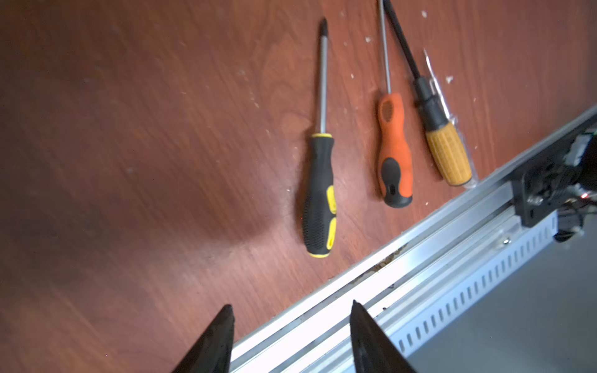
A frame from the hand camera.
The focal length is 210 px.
Query: Estimate the distance from the camera to the orange-handled screwdriver at (x=395, y=154).
(A) 163 mm (B) 239 mm
Result: A
Query: Check whether the distance from the camera to the amber-handled screwdriver at (x=447, y=154) is below 80 mm.
(A) No (B) Yes
Result: A
Query: Is the surface at (x=60, y=278) nearer to the point the photo was taken from than the surface at (x=400, y=332)?
(A) Yes (B) No
Result: A
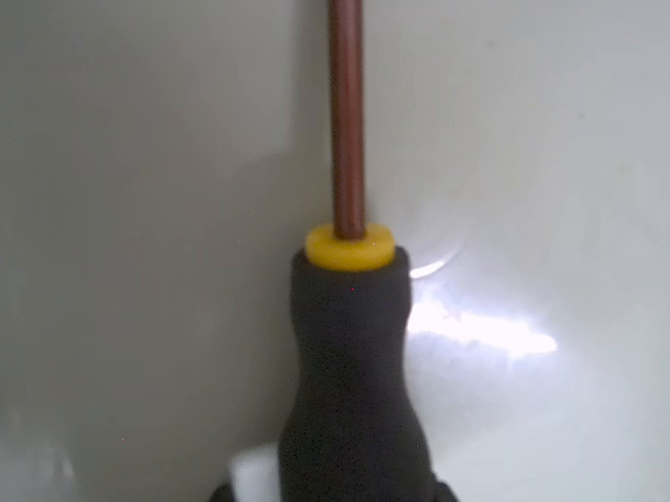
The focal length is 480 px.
Query: Estimate the distance from the camera to the surface at (x=239, y=259).
(A) 122 mm (B) 180 mm (C) 83 mm (D) 57 mm
Result: C
Query: Check whether the distance from the camera to the surface at (x=21, y=261) is below 40 mm.
(A) Yes (B) No
Result: B
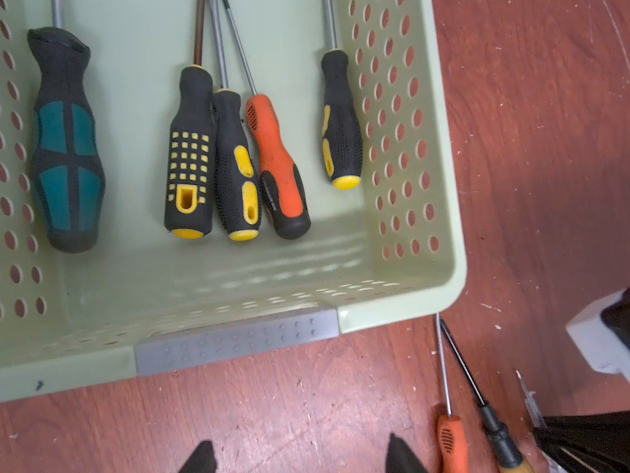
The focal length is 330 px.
Query: Estimate the distance from the camera to the pale green bin at (x=41, y=372).
(A) 230 mm (B) 112 mm (C) 78 mm (D) 160 mm
Result: B
Query: Check whether the distance from the camera to the surface at (x=455, y=24) is below 600 mm.
(A) No (B) Yes
Result: B
